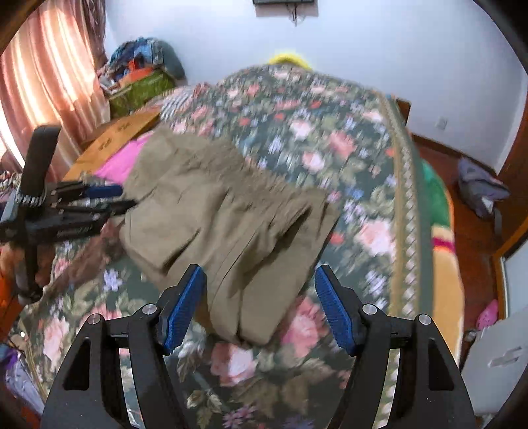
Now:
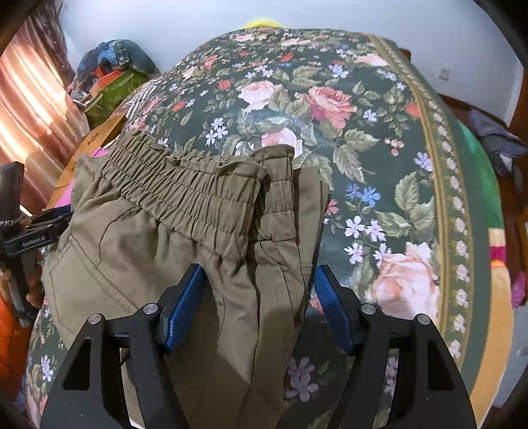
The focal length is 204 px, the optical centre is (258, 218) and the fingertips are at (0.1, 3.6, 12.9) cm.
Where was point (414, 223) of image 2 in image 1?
[380, 211]
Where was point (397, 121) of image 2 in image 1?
[379, 158]
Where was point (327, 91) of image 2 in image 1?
[341, 135]
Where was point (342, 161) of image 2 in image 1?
[344, 175]
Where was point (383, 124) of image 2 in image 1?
[370, 159]
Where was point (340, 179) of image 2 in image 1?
[341, 184]
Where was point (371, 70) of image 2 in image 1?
[370, 125]
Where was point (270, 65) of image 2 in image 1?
[307, 110]
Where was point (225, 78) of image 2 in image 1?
[278, 112]
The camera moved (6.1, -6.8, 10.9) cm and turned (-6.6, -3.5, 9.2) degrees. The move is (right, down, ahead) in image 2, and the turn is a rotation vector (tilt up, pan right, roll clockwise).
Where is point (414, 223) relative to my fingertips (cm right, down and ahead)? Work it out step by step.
In image 1: (380, 211)
Lens distortion: too large to triangulate
Estimated depth ≈ 11.4 cm
Right of the camera ≈ 11.1 cm
Down from the camera ≈ 0.4 cm
Offset = (right, down, depth) − fingertips = (11.1, 0.4, 11.4) − (0.1, 3.6, 12.9) = (11.0, -3.2, -1.5) cm
If I closed now, would that point be between the fingertips? no
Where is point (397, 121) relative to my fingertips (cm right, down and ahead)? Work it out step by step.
In image 1: (379, 158)
Lens distortion: large, but it has little effect on this depth
Corrected for the turn = (379, 158) rotated by (6.6, 3.5, -9.2) degrees = (389, 107)
Parallax in y = 107 − 121 = -14 px
Pixels from centre = 107 − 218 = -111 px
Depth = (focal length × move down − pixels from centre × move ahead) ÷ parallax = (204 × (-6.8) − (-111) × 10.9) ÷ (-14) = (-1387.2 − (-1209.9)) ÷ (-14) = -177.3 ÷ (-14) = 12.7 cm
Right of the camera ≈ 11.7 cm
Down from the camera ≈ -8.1 cm
Offset = (right, down, depth) − fingertips = (11.7, -8.1, 12.7) − (0.1, 3.6, 12.9) = (11.6, -11.7, -0.2) cm
If I closed now, would that point be between the fingertips? no
